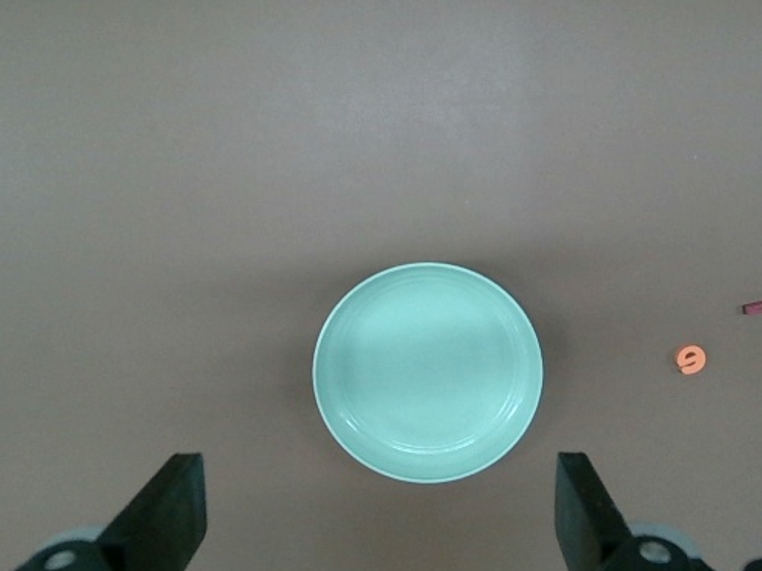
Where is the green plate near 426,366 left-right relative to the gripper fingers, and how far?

right: 16 millimeters

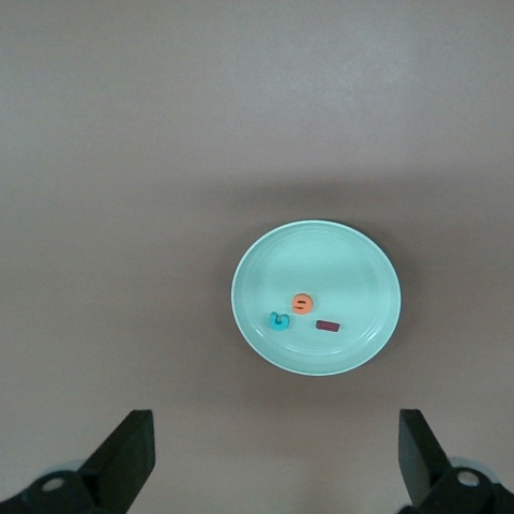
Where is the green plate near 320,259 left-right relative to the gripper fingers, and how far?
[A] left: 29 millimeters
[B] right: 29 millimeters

B

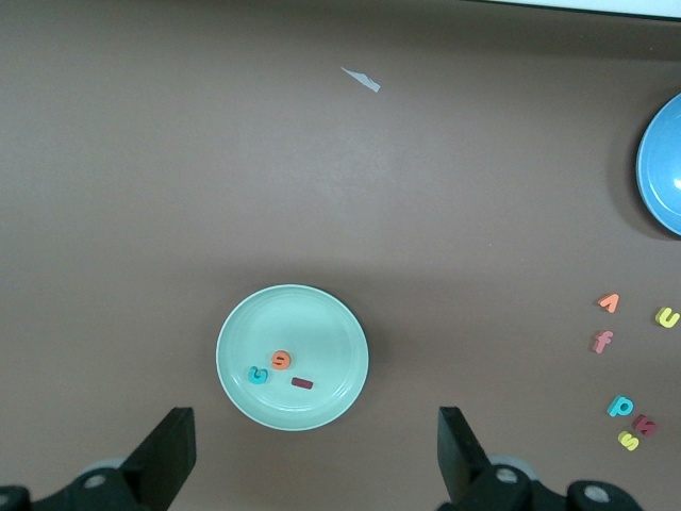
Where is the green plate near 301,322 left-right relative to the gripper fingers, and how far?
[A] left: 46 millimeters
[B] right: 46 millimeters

A

